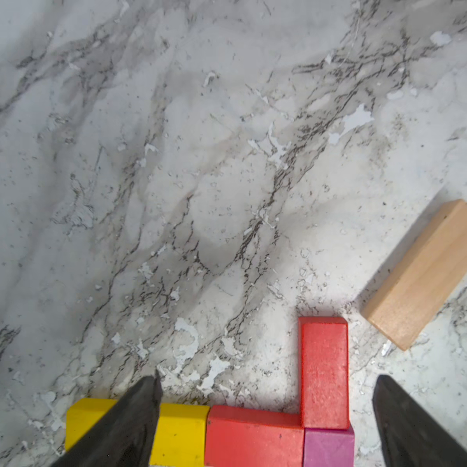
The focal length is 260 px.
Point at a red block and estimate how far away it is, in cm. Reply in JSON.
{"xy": [325, 391], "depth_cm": 16.1}
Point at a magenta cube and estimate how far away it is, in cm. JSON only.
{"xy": [330, 445], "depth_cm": 16.0}
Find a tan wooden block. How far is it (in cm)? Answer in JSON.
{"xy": [457, 236], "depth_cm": 15.7}
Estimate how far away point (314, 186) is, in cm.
17.6
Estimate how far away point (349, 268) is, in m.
0.17
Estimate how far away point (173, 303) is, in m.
0.18
